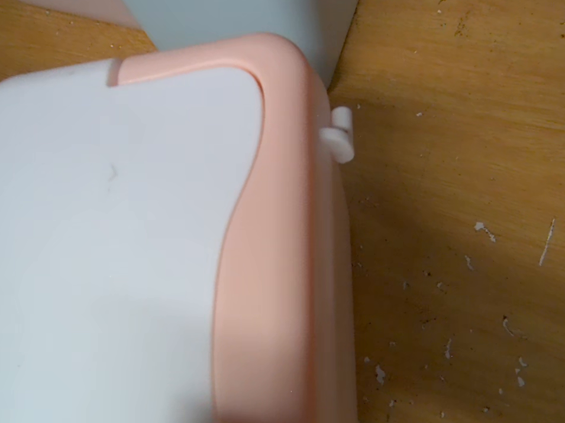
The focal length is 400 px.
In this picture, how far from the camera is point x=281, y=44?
151 mm
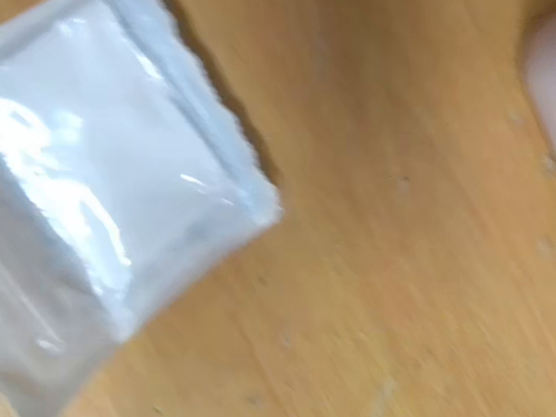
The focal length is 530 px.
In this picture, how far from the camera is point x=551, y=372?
237 mm
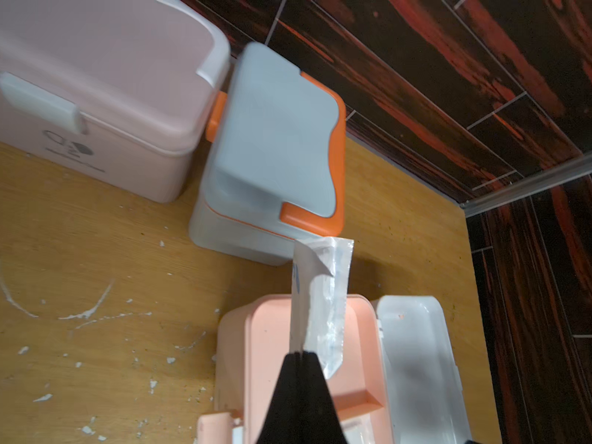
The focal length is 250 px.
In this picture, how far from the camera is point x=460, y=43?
414 mm
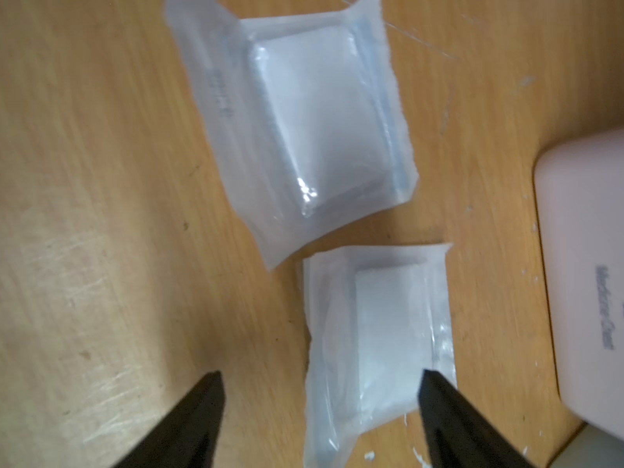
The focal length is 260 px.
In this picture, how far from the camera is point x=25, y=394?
97 mm
